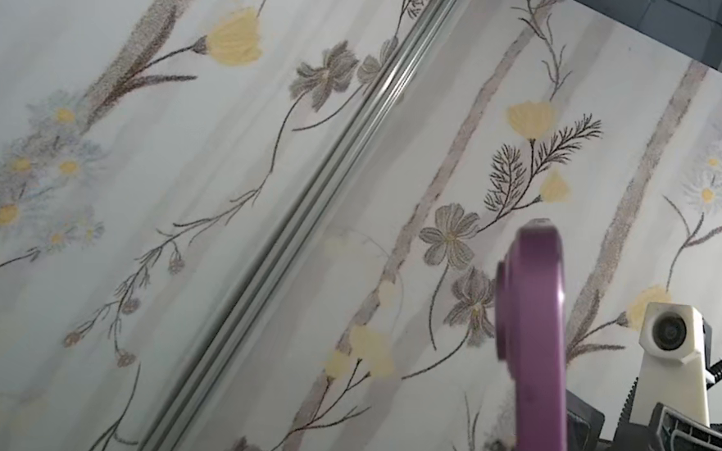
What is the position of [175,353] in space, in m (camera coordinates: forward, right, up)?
(0.941, -0.242, -0.164)

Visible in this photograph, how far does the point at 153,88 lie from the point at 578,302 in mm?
589

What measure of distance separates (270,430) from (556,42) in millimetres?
716

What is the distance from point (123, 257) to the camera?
2.549ft

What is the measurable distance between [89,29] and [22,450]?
47.4 cm

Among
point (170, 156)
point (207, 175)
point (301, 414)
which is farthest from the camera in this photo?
point (301, 414)

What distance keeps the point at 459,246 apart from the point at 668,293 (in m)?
0.32

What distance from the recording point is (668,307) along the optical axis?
0.30 m

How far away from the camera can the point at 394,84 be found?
939 millimetres

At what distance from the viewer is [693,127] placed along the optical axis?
0.74 m

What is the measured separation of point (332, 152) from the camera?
959mm

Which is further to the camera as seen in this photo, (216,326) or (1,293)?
(216,326)

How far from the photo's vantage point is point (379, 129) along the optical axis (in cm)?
95.1

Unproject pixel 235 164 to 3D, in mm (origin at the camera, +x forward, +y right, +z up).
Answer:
(829, -154, 81)

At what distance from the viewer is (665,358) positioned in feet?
0.95

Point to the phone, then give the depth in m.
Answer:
[533,357], 0.079 m

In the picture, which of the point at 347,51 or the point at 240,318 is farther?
the point at 240,318

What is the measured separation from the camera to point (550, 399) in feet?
0.26
